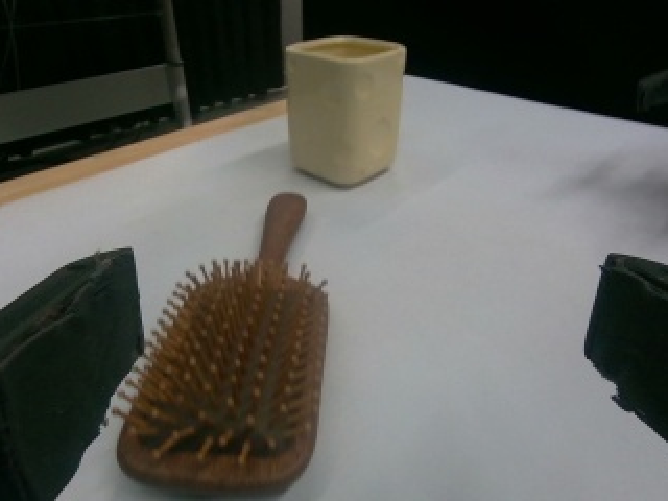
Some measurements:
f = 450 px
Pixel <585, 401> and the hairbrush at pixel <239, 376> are 170 millimetres apart.
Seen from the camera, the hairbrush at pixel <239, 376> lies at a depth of 189 millimetres.
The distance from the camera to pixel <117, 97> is 1687 millimetres.
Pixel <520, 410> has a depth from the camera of 221 millimetres.
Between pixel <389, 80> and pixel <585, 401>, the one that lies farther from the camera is pixel <389, 80>.
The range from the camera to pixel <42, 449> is 59 millimetres.
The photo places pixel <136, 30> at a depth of 1621 millimetres.
